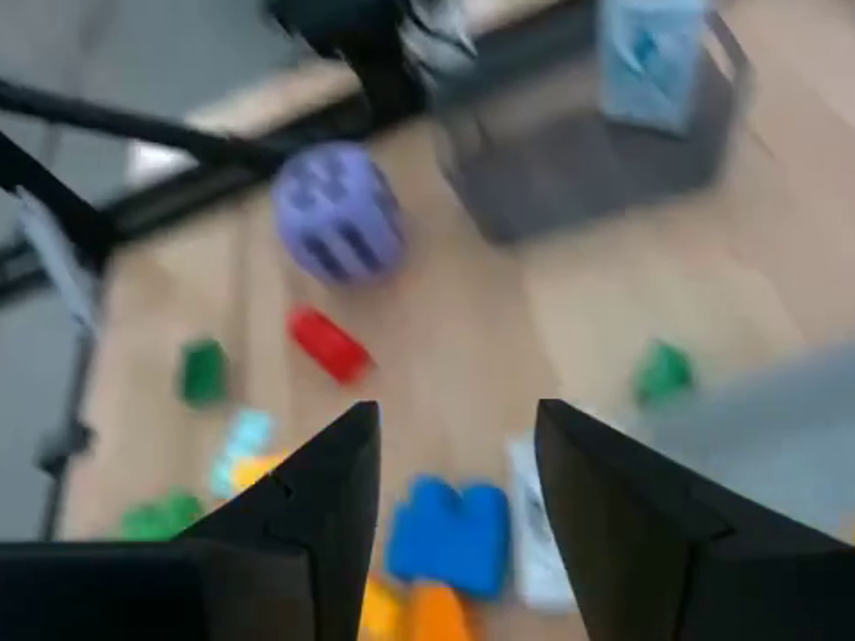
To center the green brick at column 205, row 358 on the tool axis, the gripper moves 17.0 centimetres left and 13.6 centimetres down.
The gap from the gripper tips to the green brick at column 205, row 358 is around 39.8 centimetres.
